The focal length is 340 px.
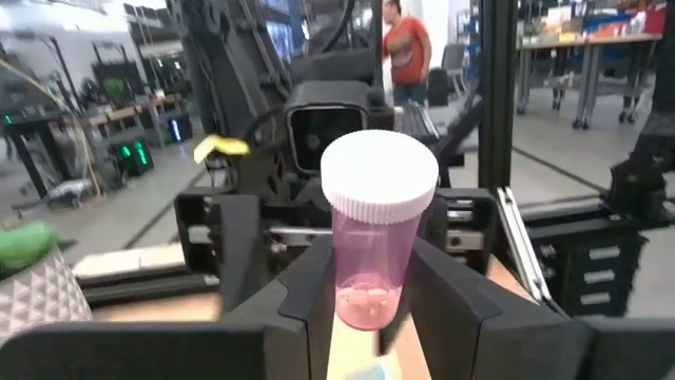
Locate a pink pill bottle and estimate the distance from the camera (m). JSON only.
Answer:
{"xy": [375, 238], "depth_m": 0.079}

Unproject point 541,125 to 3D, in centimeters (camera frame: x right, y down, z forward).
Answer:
(254.7, -85.9, 428.6)

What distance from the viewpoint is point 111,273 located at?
22.54 inches

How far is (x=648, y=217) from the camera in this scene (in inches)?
20.27

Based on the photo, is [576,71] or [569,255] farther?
[576,71]

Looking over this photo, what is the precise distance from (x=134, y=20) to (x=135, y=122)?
57.04 inches

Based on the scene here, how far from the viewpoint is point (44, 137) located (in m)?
3.497

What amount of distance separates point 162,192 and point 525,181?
3595 millimetres

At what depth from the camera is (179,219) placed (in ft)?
0.670

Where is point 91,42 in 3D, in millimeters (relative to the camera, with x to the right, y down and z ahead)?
(-3328, -2007, 4511)

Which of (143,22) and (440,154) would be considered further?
(143,22)

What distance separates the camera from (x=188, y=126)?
5553 millimetres

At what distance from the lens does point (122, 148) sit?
13.868 ft

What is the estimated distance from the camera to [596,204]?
22.60 inches

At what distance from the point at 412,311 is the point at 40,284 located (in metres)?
0.484

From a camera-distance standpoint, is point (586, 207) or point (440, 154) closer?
point (440, 154)

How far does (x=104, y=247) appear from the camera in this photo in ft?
8.650

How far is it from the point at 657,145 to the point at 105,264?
0.934 m
